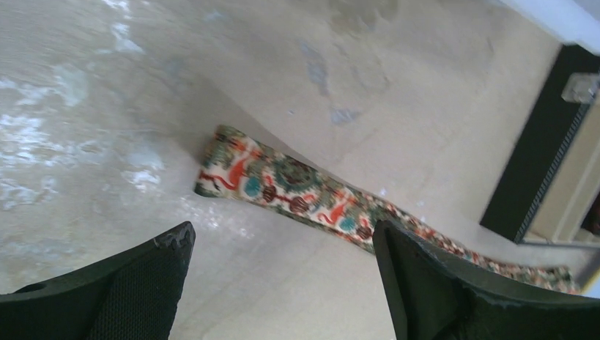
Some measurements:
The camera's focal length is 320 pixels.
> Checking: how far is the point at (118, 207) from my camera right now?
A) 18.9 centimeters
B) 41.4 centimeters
A
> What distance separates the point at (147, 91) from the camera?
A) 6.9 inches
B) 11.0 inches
A
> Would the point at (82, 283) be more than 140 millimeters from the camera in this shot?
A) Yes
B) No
B
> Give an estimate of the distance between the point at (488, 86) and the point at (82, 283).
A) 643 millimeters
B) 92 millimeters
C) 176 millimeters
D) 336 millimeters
D
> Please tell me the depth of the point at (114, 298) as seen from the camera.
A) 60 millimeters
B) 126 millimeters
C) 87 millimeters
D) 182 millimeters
C
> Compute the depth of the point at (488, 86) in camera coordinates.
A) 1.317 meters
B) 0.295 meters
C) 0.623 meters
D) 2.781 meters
B
